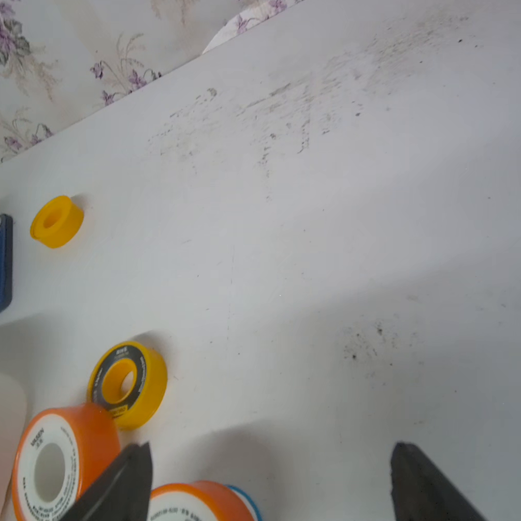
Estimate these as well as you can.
> How far is the sealing tape @ (68, 448) from the end of the gripper fingers (cm)?
~17.4 centimetres
